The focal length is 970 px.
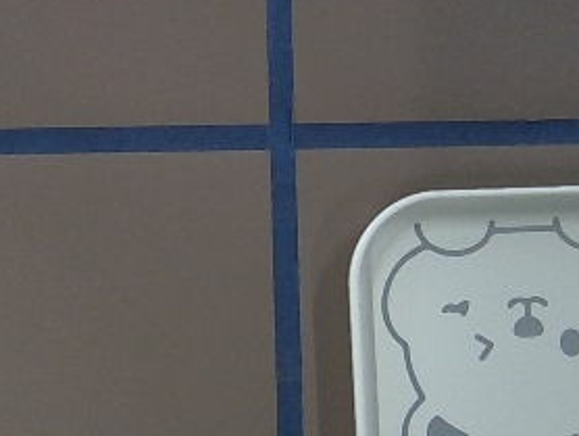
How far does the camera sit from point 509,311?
388 mm

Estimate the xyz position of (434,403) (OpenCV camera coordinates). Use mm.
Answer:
(55, 71, 381)

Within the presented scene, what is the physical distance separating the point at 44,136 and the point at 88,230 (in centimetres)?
4.0

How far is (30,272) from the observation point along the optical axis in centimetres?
35.8

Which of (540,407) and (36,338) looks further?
(540,407)

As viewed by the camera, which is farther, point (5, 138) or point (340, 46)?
point (340, 46)

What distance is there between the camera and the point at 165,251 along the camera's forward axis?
36.7 cm

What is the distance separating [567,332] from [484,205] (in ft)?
0.195

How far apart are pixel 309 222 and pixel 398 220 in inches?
1.34

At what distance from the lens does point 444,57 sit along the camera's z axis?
0.390 meters

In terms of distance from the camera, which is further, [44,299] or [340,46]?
[340,46]

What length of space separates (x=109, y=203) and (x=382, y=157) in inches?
4.22

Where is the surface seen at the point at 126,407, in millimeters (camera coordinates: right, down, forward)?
(-62, 72, 361)

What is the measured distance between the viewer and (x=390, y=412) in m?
0.378

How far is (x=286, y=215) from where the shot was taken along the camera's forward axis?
0.376 metres

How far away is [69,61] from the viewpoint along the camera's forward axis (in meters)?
0.364

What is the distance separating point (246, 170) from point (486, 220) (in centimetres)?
9.5

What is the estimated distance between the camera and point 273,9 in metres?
0.379

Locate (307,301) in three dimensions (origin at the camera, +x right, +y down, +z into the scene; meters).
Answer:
(0.007, 0.032, 0.376)

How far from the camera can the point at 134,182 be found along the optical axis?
0.366m

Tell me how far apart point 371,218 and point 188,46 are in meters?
0.097
